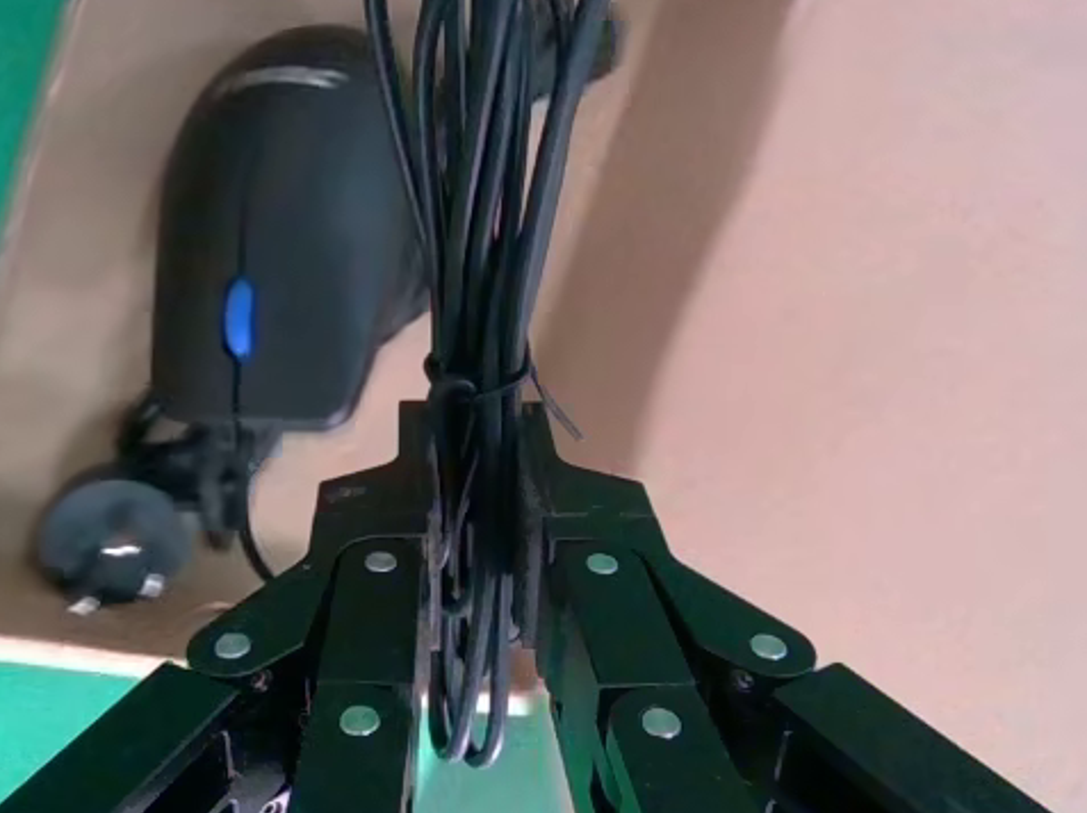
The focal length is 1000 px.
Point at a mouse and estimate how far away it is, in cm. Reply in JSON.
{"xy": [285, 226], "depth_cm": 25.7}
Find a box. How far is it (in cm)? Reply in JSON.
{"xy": [962, 342], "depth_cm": 26.3}
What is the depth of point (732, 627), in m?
0.104
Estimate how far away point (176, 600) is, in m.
0.293
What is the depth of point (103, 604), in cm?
28.0
